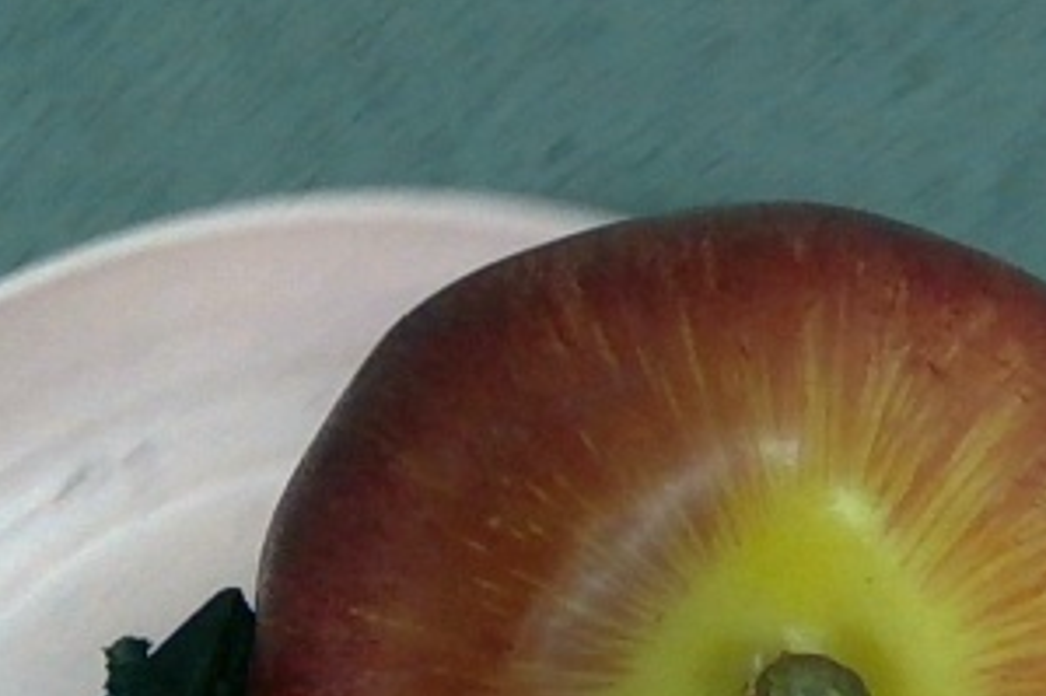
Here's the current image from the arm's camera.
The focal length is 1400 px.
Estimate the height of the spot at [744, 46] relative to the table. 0.0 cm
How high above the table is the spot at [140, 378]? 1.6 cm
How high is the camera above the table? 20.1 cm
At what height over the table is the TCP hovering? 10.0 cm
